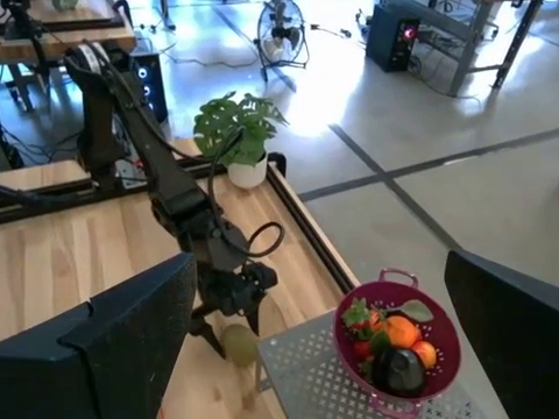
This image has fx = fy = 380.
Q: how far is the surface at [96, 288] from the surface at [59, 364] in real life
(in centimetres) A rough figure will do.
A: Looks like 73 cm.
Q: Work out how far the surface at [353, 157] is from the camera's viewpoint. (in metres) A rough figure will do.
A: Somewhere near 2.54 m.
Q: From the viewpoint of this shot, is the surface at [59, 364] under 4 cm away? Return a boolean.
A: False
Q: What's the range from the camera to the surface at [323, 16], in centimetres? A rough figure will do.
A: The camera is 448 cm from the surface at [323, 16].
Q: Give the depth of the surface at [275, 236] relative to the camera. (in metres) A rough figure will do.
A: Roughly 0.82 m from the viewpoint.
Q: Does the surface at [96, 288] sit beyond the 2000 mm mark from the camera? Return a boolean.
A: False
